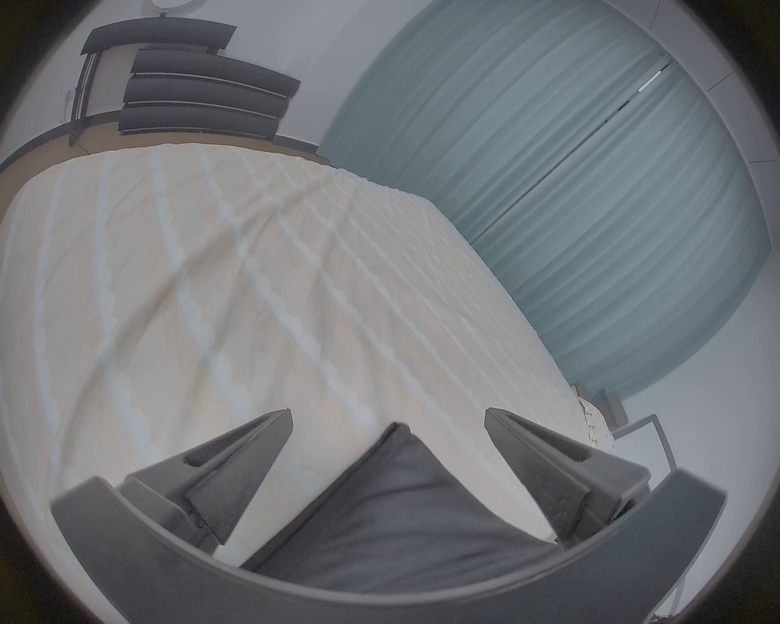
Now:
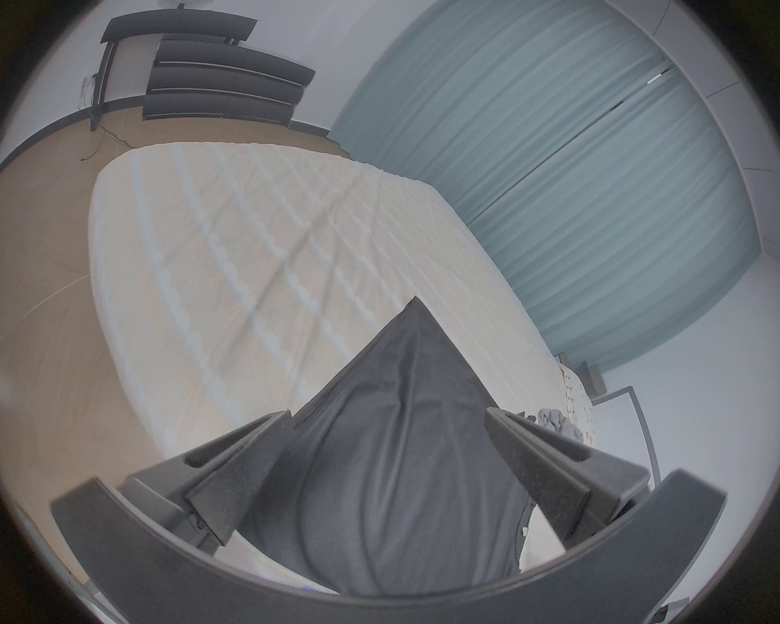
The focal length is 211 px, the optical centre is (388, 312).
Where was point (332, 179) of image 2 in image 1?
[274, 184]
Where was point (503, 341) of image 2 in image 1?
[528, 402]
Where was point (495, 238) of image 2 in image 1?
[502, 257]
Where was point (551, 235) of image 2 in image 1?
[566, 251]
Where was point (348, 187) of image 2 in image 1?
[300, 194]
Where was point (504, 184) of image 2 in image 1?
[510, 195]
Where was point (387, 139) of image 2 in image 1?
[379, 151]
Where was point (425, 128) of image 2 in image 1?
[419, 137]
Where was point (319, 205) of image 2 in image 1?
[230, 223]
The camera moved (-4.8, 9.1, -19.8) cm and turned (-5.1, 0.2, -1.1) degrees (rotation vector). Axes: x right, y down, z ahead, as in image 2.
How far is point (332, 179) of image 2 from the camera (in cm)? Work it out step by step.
Match in image 1: (274, 184)
Lens distortion: too large to triangulate
Depth by eye ≈ 47.2 cm
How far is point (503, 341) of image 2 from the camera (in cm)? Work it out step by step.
Match in image 1: (528, 402)
Lens distortion: too large to triangulate
Depth by eye ≈ 66.1 cm
